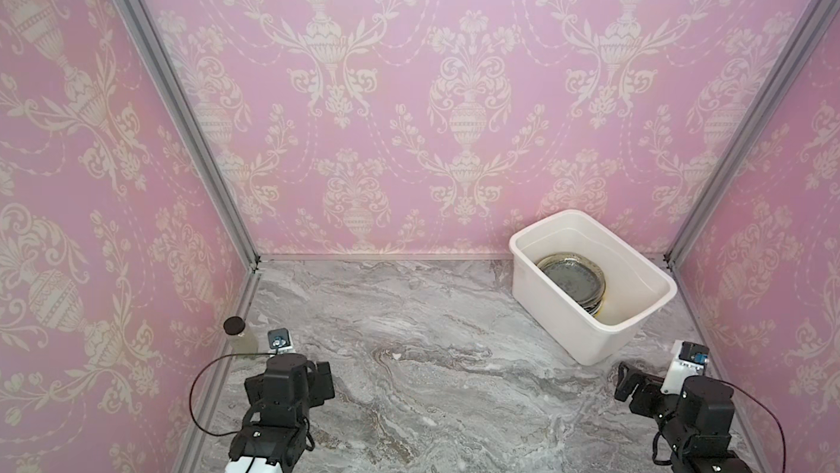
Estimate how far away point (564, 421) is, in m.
0.934
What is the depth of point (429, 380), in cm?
99.5
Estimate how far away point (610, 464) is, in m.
0.876
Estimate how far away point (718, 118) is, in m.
0.955
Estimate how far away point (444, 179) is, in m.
1.079
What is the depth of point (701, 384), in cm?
62.3
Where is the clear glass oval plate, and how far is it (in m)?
(585, 281), 1.115 m
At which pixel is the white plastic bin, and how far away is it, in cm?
(634, 284), 101.1 cm
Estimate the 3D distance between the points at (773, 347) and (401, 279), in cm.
86.2
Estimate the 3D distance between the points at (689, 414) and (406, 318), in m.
0.662
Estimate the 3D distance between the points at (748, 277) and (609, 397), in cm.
41.8
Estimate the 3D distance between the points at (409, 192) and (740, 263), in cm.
79.8
